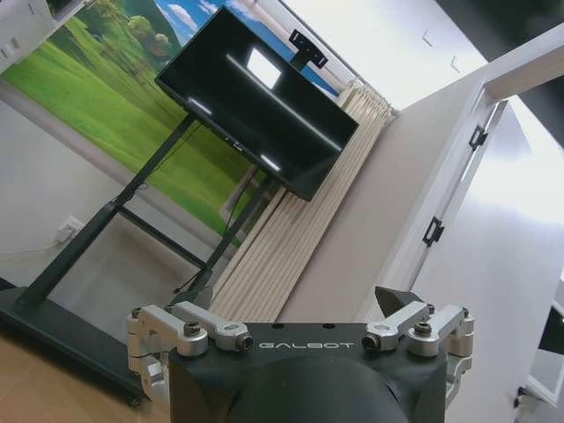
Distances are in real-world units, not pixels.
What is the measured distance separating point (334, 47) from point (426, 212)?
135.3 cm

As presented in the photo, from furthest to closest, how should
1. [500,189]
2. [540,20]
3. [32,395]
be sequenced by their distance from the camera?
[540,20]
[500,189]
[32,395]

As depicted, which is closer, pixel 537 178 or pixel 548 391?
pixel 537 178

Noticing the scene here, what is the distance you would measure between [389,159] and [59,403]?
1.824 meters

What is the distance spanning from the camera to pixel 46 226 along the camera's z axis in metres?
1.584

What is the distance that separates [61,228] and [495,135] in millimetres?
2079

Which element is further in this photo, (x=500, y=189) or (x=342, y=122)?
(x=342, y=122)

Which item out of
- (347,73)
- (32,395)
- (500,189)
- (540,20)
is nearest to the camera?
(32,395)

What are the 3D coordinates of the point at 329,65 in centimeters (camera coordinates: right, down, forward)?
(33.2, -96.8, 223.4)

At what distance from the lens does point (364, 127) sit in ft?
6.994

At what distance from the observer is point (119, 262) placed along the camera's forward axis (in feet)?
5.519

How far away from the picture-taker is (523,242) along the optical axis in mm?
1790

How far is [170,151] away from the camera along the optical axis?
1814 mm

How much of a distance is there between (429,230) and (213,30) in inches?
55.14

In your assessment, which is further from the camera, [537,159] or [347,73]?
[347,73]

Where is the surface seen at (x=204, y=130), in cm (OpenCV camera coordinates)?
(-40.6, -45.9, 189.4)

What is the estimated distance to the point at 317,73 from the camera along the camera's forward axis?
2.207 meters

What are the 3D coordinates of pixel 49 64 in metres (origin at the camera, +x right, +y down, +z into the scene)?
(-1.105, -0.725, 1.654)

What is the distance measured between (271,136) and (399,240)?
811 mm

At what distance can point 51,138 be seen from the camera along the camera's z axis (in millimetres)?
1627

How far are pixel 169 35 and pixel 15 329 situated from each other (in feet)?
5.190

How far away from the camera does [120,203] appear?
5.211 feet

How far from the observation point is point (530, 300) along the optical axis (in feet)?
6.110
